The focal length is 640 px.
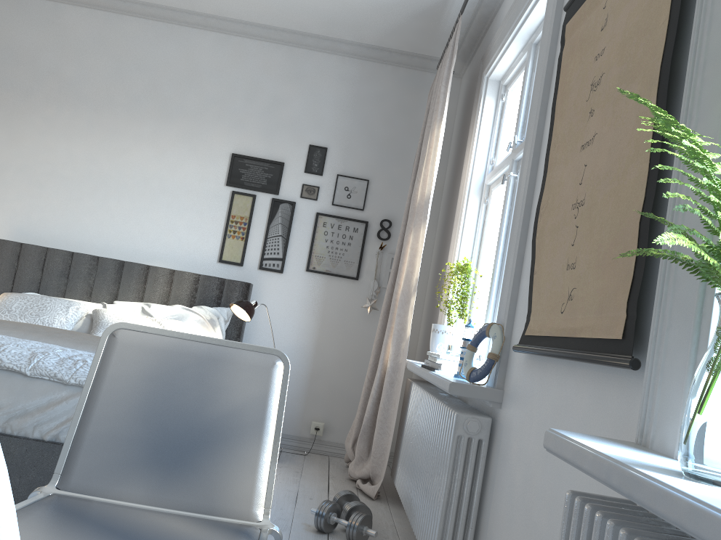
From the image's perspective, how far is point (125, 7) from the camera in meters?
4.46

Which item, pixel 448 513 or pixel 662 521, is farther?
pixel 448 513

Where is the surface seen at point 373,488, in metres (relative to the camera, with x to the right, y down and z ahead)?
(0.07, 1.14, 3.36)

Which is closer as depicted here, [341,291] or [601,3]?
[601,3]

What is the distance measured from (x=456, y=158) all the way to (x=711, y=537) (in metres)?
3.65

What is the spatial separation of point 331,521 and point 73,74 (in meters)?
3.53

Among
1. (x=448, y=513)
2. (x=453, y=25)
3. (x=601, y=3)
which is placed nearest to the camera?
(x=601, y=3)

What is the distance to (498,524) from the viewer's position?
198 centimetres

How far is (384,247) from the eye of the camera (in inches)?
176

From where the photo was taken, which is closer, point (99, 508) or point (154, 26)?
point (99, 508)

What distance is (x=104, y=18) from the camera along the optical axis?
4.52 metres

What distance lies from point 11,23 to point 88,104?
2.56ft

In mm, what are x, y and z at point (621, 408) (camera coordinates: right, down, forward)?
(535, 286, 1318)

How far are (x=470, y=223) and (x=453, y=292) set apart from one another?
41 centimetres

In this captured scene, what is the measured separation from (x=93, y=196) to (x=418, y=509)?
3.14 metres

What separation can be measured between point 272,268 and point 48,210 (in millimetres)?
1575

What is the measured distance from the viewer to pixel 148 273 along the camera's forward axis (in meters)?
4.23

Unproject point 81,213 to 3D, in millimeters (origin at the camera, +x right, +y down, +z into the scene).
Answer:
(-1901, -389, 4400)

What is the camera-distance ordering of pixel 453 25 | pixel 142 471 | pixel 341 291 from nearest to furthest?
pixel 142 471
pixel 453 25
pixel 341 291

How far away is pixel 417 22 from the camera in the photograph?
4059mm

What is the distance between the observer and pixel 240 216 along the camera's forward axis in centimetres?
444

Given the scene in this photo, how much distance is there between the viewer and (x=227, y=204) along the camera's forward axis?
4.45 meters

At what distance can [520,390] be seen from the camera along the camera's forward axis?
78.5 inches
